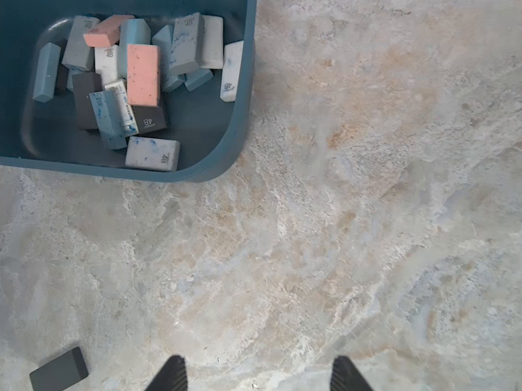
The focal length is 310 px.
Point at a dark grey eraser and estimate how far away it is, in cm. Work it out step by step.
Location: (64, 370)
Edges: (32, 388), (84, 360)
Span in the image = √((84 − 32)² + (388 − 360)²) = 59 px
Real span ≈ 4.8 cm
Distance from the camera = focal length × real span / span in the image = 310 × 4.8 / 59 = 25.2 cm
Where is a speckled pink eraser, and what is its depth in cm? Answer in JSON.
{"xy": [143, 55], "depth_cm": 24.4}
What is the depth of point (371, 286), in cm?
23.0
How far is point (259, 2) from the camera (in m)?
0.27
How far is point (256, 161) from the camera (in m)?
0.26
